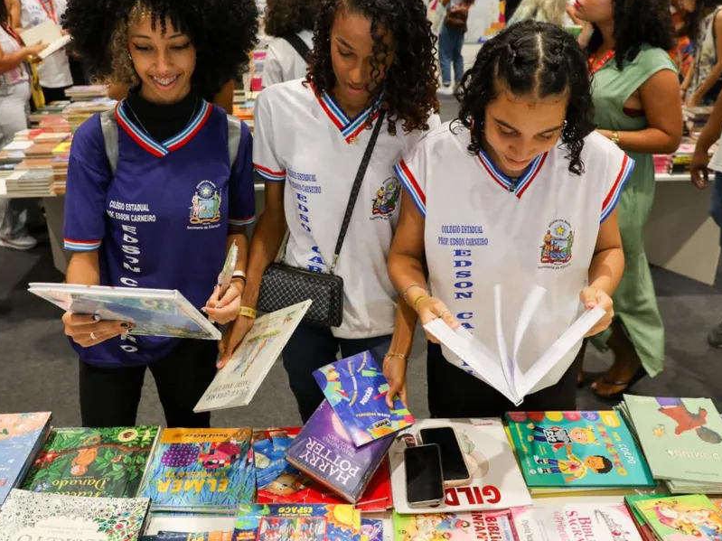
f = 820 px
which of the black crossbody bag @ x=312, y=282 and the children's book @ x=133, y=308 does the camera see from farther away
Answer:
The black crossbody bag
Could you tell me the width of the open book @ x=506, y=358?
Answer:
27.0 cm
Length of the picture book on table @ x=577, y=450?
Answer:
27.0 cm
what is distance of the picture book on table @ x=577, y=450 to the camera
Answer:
160.6 cm
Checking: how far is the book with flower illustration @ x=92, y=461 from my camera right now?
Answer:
159.9 cm
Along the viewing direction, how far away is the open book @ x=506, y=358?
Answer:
144.7 cm
